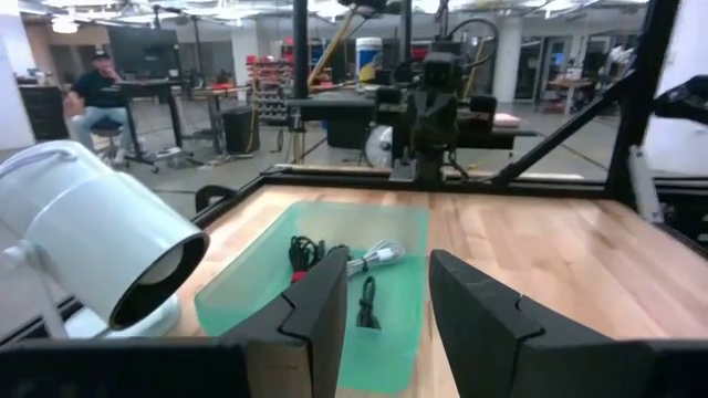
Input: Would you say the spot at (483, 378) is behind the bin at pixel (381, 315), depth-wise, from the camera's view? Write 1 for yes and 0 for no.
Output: 0
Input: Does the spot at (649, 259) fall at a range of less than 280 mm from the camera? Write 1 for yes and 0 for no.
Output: 0
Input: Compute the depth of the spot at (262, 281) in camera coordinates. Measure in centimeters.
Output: 36.0 cm
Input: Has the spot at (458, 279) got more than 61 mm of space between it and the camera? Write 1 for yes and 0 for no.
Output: 1
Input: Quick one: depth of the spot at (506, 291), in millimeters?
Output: 76 mm
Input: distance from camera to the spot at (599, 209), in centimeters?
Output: 48.3 cm
